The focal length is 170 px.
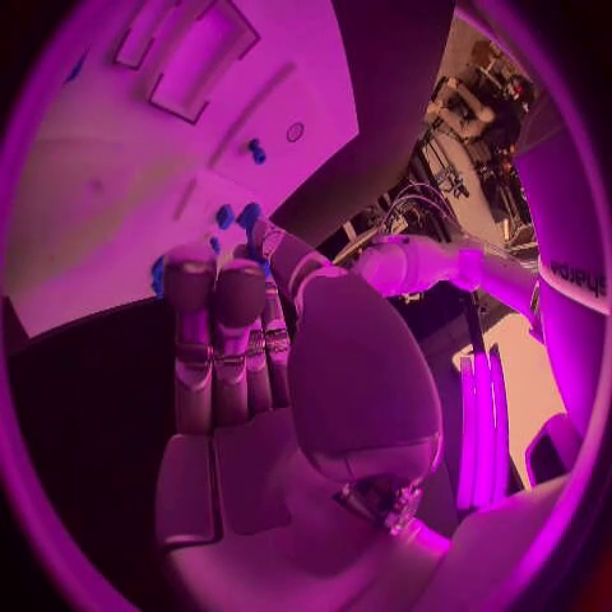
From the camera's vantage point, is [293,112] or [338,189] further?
[338,189]

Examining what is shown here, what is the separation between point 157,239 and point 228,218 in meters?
0.10

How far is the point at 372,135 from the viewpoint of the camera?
0.781 ft

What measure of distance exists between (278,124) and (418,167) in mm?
587

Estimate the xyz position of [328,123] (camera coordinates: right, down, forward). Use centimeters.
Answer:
(3.3, -18.9, 17.4)

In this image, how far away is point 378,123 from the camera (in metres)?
0.21

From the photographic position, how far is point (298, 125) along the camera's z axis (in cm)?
15.4

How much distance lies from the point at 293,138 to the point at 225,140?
8.2 centimetres

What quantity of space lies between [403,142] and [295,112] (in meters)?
0.33

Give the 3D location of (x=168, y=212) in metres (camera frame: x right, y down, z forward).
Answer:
(-0.148, -0.083, 0.147)

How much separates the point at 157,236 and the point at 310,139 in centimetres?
21.6

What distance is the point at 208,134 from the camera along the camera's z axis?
109 millimetres

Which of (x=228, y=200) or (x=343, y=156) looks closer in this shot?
(x=228, y=200)

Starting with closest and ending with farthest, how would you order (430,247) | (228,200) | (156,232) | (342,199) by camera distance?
(156,232)
(228,200)
(430,247)
(342,199)

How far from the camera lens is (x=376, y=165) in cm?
35.0

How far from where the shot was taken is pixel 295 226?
41.5 cm

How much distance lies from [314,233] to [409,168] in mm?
405

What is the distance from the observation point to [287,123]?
0.14m

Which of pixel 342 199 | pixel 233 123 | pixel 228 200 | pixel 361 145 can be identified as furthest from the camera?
pixel 342 199

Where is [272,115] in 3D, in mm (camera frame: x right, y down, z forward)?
(-29, -146, 125)

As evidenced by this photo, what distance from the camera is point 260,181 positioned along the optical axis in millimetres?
204

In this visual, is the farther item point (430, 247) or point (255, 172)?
point (430, 247)

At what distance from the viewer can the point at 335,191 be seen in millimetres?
373
